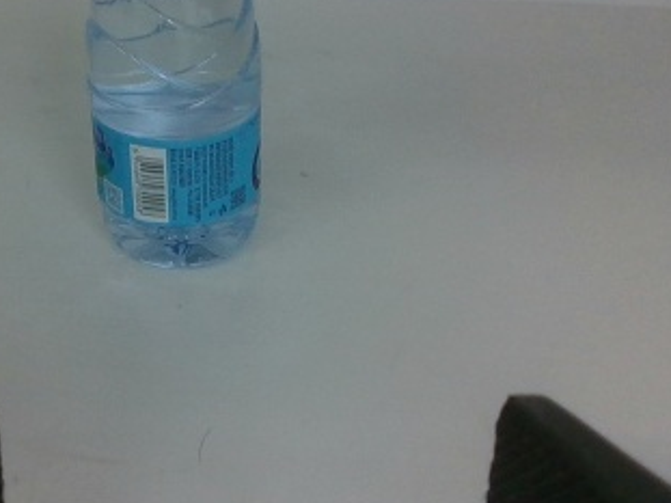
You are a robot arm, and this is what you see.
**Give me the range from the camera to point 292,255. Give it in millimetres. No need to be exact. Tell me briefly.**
The range from the camera to point 292,255 is 409 mm.

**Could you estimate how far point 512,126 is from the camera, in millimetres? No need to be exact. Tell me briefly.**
The range from the camera to point 512,126 is 510 mm.

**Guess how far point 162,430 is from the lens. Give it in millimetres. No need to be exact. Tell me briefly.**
Point 162,430 sits 325 mm from the camera.

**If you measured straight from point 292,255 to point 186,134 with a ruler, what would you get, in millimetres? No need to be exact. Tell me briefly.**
In the real scene, point 292,255 and point 186,134 are separated by 84 mm, point to point.

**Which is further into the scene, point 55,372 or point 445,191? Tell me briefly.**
Depth comparison of point 55,372 and point 445,191: the farther is point 445,191.

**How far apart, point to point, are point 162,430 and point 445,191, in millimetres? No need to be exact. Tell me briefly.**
In the real scene, point 162,430 and point 445,191 are separated by 190 mm, point to point.

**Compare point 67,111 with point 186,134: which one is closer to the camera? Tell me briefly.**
For point 67,111 versus point 186,134, closer to the camera is point 186,134.

